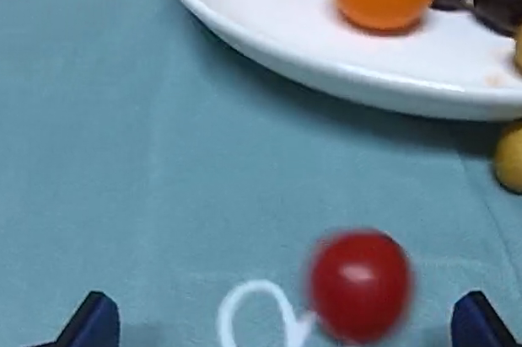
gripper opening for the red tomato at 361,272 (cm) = 2.6
